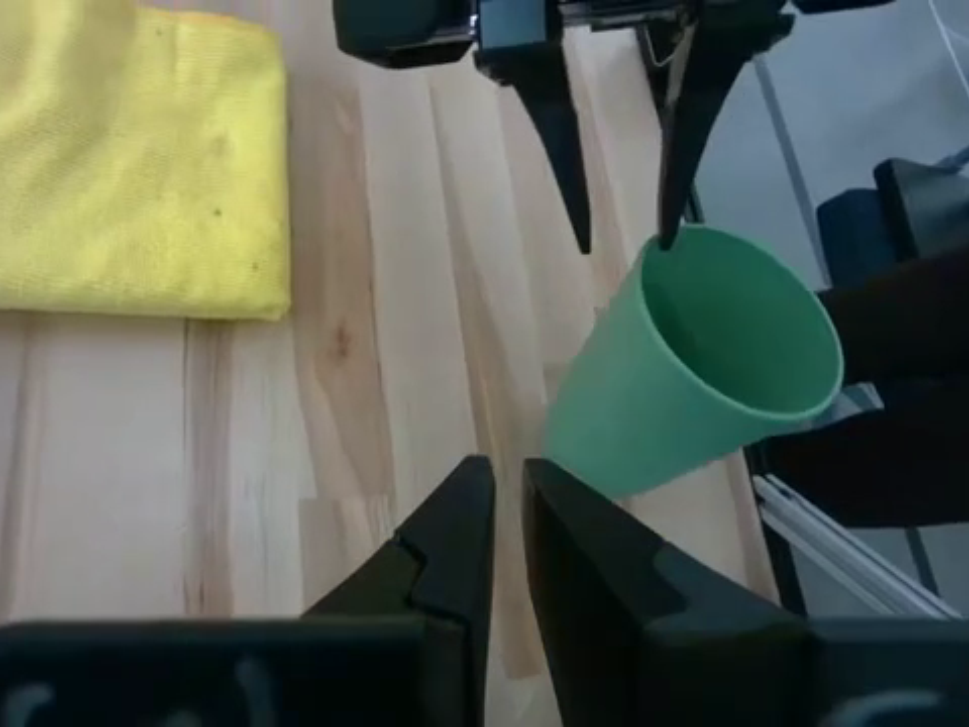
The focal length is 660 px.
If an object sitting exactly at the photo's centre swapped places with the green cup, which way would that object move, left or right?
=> right
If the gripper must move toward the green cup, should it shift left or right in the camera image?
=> right
